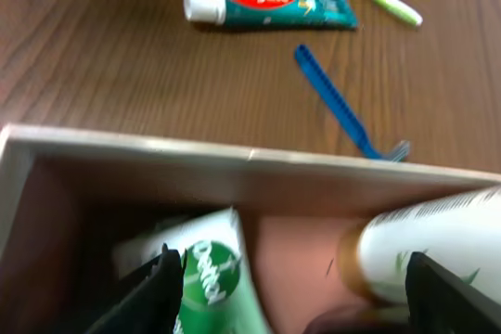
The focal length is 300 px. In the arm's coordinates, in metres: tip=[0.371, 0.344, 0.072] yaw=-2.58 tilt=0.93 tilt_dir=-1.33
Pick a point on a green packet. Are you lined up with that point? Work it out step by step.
Green packet: at (219, 310)
Where the gripper would land if lowered vertically: (253, 284)
Gap right in the picture ≈ -0.014 m
Gap up in the picture ≈ -0.010 m
Picture right, in the arm's axes = (cos(yaw), sin(yaw)) = (cos(-2.58), sin(-2.58)) = (-0.846, -0.533)
Picture up, in the arm's axes = (-sin(yaw), cos(yaw)) = (0.533, -0.846)
Move = gap right * picture right + gap up * picture up = -0.014 * (-0.846, -0.533) + (-0.010) * (0.533, -0.846) = (0.007, 0.016) m
New position = tip + move = (0.371, 0.344) + (0.007, 0.016) = (0.378, 0.360) m
Length of the move = sqrt(0.007^2 + 0.016^2) = 0.017 m
Lined up (within 0.02 m)? 0.017 < 0.02, so yes
